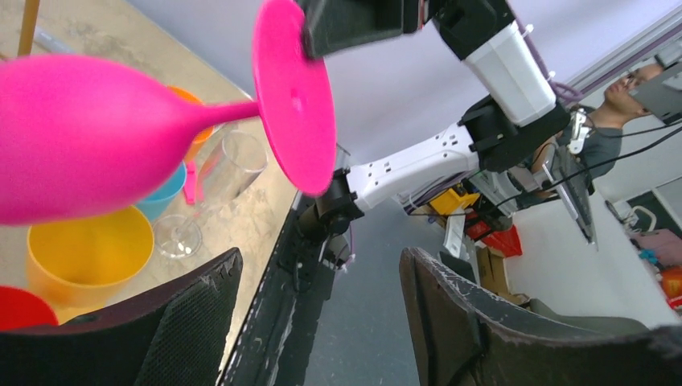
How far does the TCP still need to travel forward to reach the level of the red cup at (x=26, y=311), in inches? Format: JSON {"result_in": 0.7}
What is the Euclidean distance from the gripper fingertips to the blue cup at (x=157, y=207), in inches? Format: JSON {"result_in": 9.8}
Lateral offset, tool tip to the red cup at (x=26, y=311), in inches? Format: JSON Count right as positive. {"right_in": -8.3}
